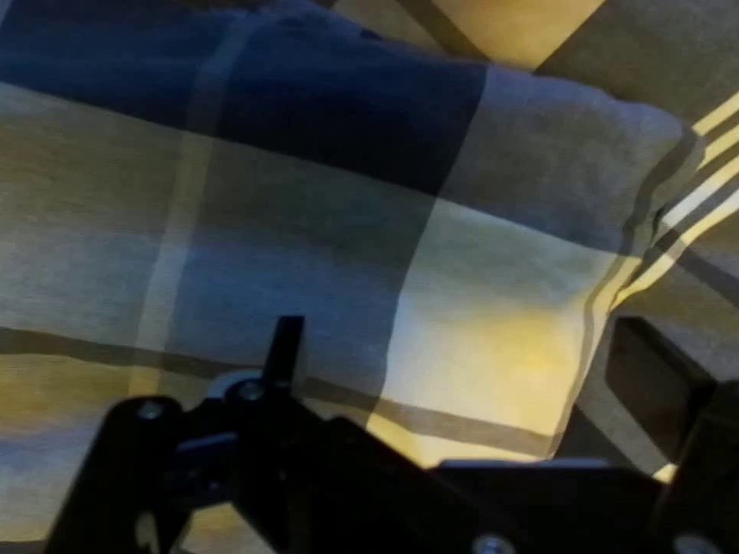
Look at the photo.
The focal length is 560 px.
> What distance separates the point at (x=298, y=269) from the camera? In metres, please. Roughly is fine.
approx. 0.19 metres
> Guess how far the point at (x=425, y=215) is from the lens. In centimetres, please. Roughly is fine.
approx. 19 centimetres
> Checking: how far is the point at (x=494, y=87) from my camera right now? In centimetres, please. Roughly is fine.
approx. 18 centimetres
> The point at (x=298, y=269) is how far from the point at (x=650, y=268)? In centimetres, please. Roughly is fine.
approx. 15 centimetres
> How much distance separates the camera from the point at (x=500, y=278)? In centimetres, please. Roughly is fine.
approx. 20 centimetres
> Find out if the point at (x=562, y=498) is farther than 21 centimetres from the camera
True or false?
false
